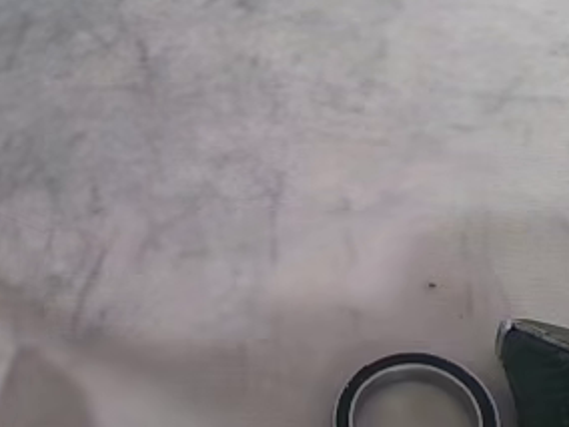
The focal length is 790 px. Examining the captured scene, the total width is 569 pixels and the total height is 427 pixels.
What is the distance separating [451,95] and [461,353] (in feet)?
0.162

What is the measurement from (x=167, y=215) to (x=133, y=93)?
3.1cm

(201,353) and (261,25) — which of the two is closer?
(201,353)

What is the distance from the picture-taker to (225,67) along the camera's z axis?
0.503 feet

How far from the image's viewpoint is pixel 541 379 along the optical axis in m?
0.094

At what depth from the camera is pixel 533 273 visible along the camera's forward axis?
0.392 feet

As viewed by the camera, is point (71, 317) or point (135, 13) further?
point (135, 13)

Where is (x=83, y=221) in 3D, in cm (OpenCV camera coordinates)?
(-3.4, 0.1, 13.4)

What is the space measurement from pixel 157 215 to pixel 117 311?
19 mm

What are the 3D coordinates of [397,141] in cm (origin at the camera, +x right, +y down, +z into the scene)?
(1.8, -1.1, 13.8)

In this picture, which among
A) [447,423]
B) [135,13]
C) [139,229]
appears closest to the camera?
[447,423]

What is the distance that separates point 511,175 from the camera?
0.430 ft

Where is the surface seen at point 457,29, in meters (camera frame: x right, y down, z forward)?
(0.030, -0.032, 0.153)

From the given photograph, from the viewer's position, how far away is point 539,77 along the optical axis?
0.143 metres

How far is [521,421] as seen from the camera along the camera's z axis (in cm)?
10.1

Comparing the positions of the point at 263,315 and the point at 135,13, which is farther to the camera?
the point at 135,13

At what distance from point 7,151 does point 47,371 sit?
50 mm

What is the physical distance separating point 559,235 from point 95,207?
0.240ft

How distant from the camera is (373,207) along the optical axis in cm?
13.0

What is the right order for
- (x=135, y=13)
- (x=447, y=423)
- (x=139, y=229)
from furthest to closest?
(x=135, y=13) > (x=139, y=229) > (x=447, y=423)

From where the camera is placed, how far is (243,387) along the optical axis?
111 mm

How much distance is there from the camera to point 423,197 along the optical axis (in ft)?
0.426
